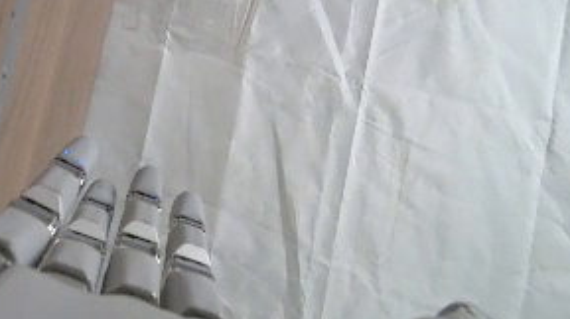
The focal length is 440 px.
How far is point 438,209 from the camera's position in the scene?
23.48 inches

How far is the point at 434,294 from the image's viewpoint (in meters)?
0.58

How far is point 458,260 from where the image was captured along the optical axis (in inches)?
23.51

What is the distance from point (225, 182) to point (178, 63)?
14.4 cm

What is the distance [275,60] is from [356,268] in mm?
252

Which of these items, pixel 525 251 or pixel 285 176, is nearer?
pixel 285 176

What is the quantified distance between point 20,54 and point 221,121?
0.29m

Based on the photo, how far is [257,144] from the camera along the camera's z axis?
0.54m

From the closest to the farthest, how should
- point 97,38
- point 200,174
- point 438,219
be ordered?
point 97,38
point 200,174
point 438,219

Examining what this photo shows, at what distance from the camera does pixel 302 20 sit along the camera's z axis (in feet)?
1.88

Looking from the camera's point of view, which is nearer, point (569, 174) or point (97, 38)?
point (97, 38)

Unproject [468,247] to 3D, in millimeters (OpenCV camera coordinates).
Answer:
(209, 101, 603)

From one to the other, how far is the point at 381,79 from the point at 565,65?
231 millimetres

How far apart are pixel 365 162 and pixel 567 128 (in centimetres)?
25.4

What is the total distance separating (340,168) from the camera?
22.28 inches

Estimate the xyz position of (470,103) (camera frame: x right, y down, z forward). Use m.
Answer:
(0.212, -0.060, 0.622)

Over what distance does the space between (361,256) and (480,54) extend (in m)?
0.27

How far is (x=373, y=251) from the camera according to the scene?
22.34 inches

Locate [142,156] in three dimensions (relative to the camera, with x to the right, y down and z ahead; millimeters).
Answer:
(-168, -4, 498)

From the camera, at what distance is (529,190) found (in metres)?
0.63

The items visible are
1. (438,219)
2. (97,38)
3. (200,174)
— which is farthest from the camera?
(438,219)

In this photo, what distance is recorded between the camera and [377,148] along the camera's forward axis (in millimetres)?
582

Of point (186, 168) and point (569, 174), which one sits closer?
point (186, 168)
